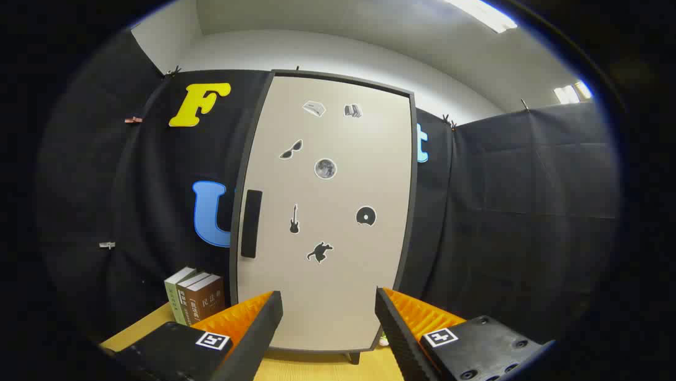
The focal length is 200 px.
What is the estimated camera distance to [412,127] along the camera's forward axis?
1.464 feet

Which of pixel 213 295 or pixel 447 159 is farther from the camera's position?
pixel 447 159

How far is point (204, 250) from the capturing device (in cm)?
74.3

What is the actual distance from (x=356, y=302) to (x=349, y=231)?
0.199m

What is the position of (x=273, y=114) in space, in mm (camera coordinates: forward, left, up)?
(390, 135, 188)

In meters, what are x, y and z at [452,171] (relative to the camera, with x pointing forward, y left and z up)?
(1.158, -0.741, 0.157)

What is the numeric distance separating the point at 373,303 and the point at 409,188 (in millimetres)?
317

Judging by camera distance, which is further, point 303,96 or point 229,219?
point 229,219

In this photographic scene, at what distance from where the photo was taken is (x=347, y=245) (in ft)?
1.312

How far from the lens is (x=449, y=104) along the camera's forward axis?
4.666 ft

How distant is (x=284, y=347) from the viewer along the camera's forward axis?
367 millimetres

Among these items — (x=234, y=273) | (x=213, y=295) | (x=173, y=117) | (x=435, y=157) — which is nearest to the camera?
(x=234, y=273)

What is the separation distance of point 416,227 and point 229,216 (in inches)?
40.35

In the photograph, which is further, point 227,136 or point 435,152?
point 435,152

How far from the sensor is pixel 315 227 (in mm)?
392

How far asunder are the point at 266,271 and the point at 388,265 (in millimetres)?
263

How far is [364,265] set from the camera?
403 millimetres

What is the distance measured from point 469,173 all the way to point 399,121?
841 millimetres

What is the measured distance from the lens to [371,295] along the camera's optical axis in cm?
40.3

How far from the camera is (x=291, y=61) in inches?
41.85

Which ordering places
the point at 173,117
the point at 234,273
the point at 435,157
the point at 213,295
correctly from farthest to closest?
the point at 435,157 → the point at 173,117 → the point at 213,295 → the point at 234,273

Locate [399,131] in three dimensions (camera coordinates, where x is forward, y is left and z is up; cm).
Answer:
(43.9, -14.2, 15.9)

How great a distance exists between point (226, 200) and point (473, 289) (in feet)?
4.206
